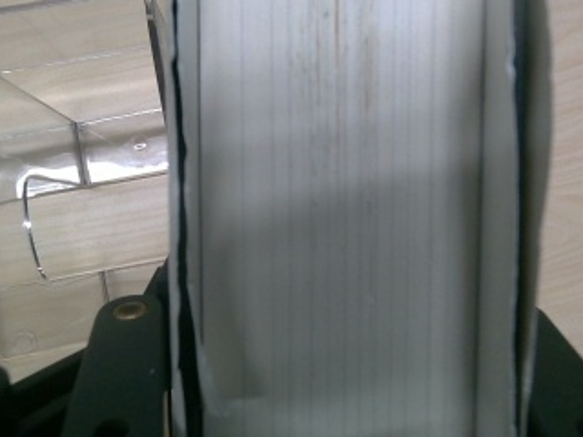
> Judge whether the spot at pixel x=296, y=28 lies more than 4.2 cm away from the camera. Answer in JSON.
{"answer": true}
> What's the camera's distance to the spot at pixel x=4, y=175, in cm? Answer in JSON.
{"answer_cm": 23.7}
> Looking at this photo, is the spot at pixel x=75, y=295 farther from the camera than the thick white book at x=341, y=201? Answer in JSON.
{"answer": true}
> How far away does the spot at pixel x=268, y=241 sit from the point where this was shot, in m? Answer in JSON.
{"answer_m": 0.063}
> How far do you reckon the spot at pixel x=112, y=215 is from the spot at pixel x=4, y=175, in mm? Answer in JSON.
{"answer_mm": 73}
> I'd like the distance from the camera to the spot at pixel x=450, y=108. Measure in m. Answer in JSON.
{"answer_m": 0.063}
